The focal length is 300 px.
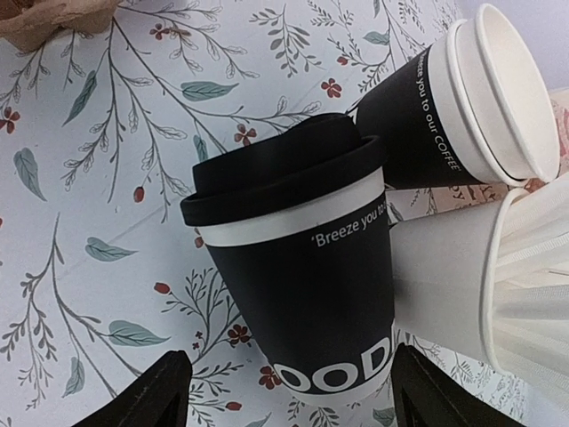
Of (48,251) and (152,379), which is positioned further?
(48,251)

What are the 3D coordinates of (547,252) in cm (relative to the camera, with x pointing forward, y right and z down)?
(8.4, 9.9, 1.5)

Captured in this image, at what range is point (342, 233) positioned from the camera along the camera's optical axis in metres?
0.095

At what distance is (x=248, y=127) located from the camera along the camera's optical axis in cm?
17.3

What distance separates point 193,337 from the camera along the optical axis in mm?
148

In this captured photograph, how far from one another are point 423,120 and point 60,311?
19.7cm

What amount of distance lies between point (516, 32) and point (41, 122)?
259 mm

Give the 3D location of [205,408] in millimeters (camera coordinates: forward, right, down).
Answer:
(145, -46, 113)

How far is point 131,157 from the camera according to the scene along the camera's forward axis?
14.2 cm

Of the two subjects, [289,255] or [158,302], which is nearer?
[289,255]

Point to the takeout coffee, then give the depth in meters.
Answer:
[301, 267], 0.095 meters

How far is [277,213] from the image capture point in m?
0.090

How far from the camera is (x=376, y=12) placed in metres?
0.243

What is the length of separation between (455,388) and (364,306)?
48 mm

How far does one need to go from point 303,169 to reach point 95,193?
11.0 centimetres

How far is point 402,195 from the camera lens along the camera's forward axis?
0.226m

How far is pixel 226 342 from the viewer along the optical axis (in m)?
0.155

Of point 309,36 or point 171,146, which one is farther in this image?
point 309,36
